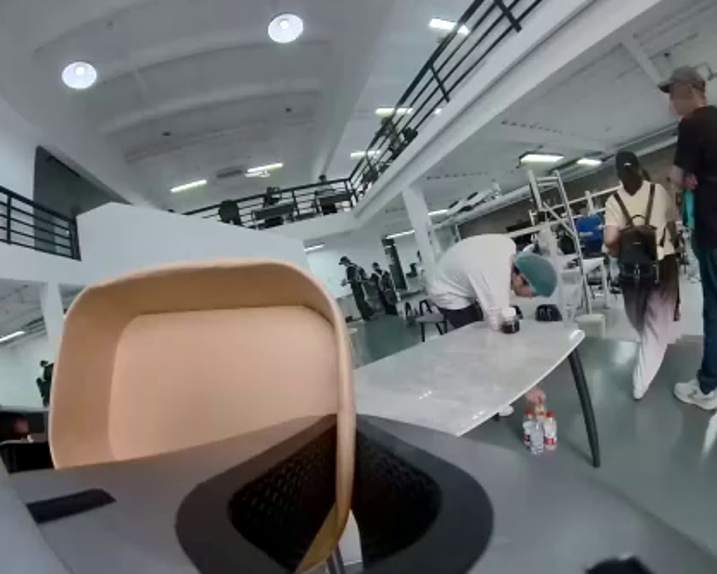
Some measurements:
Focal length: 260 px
Q1. Checking: how far is the table seen at (482, 354) from my camera right now?
(1) 5.7 ft
(2) 3.0 ft
A1. (2) 3.0 ft

Q2. Tell me if the surface at (372, 342) is beyond 33 ft from the camera.
(1) Yes
(2) No
A2. (2) No

Q3. What distance is the surface at (391, 198) from the camera at?
(1) 14.6 ft
(2) 49.8 ft
(3) 27.0 ft
(4) 91.9 ft
A3. (1) 14.6 ft

Q4. Tell me by how much the surface at (193, 174) is farther from the camera than the surface at (119, 138).
(1) 6.0 ft
(2) 12.4 ft
A4. (1) 6.0 ft

Q5. What depth does the camera see the surface at (250, 184) at?
(1) 6.5 ft
(2) 21.7 ft
(3) 39.9 ft
(4) 11.9 ft
A5. (2) 21.7 ft

Q6. Is distance camera to the surface at (157, 201) smaller than 9 ft?
(1) Yes
(2) No
A6. (2) No

Q7. Tell me how far into the scene the surface at (179, 360) sits, measured from the camera.
(1) 0.2 ft
(2) 0.3 ft
(3) 0.1 ft
(4) 0.5 ft
A7. (4) 0.5 ft

Q8. So how far is the surface at (193, 174) from the table seen at (482, 354)?
(1) 11.7 ft
(2) 112.6 ft
(3) 24.9 ft
(4) 52.9 ft
A8. (3) 24.9 ft

